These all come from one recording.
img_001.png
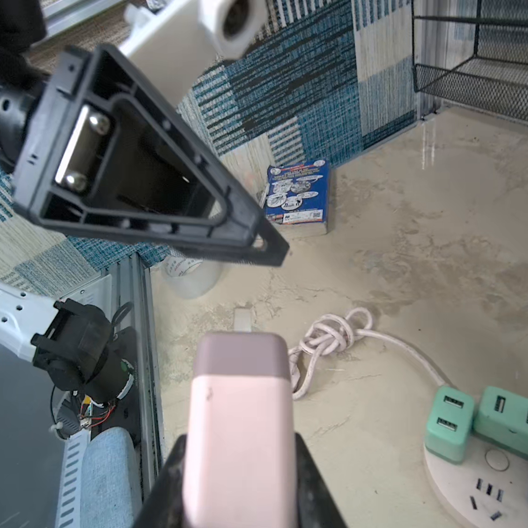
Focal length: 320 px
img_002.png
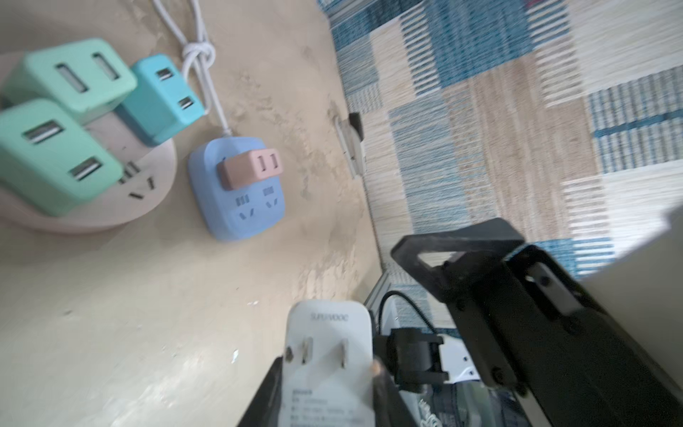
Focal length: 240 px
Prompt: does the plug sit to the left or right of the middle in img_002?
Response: left

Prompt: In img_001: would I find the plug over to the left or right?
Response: right

